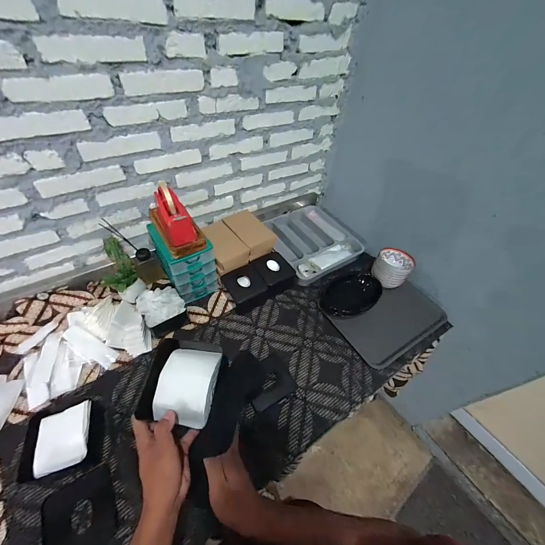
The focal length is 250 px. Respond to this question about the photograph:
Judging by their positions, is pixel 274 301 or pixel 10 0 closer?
pixel 10 0

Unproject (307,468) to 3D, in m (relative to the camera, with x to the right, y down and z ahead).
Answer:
(0.194, 1.090, 1.385)

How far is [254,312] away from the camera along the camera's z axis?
0.837 meters

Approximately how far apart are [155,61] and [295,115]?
45.9cm

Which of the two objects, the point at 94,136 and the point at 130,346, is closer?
the point at 94,136

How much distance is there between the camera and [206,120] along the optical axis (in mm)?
722

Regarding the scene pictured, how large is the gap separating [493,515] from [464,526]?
0.154 meters

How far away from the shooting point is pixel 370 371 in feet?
2.366

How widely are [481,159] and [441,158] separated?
0.402ft

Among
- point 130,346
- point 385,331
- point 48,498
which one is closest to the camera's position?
point 48,498

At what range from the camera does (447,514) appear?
127.0 cm

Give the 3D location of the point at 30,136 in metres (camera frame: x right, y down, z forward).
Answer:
(-0.522, -0.293, 0.541)

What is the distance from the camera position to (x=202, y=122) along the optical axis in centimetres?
72.0

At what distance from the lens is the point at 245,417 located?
627 millimetres

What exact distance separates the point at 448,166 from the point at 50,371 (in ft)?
4.428

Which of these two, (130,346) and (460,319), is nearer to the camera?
(130,346)

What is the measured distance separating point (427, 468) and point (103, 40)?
2113 millimetres

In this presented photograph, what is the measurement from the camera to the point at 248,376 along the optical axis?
0.693m

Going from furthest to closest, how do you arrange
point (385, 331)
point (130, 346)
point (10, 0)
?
point (385, 331)
point (130, 346)
point (10, 0)

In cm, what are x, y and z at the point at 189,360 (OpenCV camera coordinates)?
(-15.1, 16.1, 45.4)

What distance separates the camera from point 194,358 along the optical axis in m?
0.457

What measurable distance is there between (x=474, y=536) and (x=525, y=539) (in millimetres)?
203

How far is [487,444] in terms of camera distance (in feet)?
4.174
